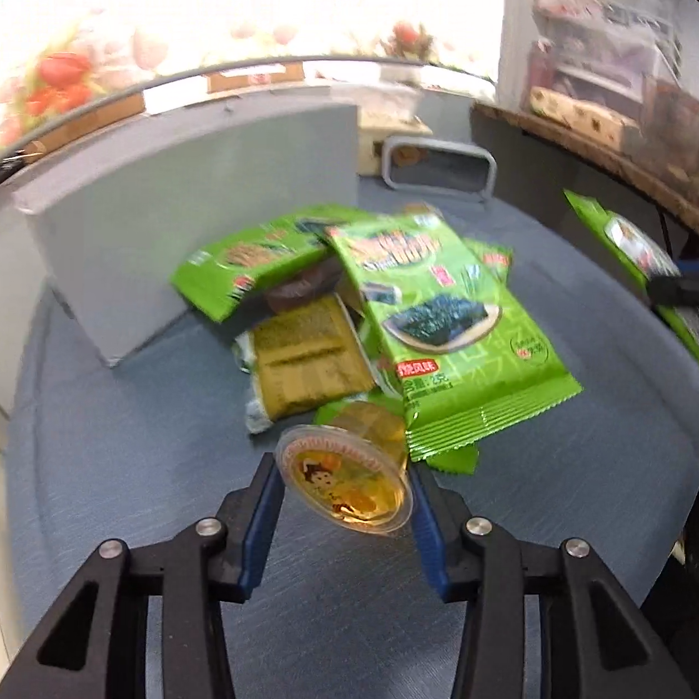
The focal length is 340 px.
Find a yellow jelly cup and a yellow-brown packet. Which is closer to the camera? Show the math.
Yellow jelly cup: at (350, 484), depth ≈ 10.3 cm
Yellow-brown packet: at (306, 362), depth ≈ 18.2 cm
Depths: 10.3 < 18.2
Closer to the camera: yellow jelly cup
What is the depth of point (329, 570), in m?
0.133
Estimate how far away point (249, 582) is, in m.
0.064
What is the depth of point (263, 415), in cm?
17.6
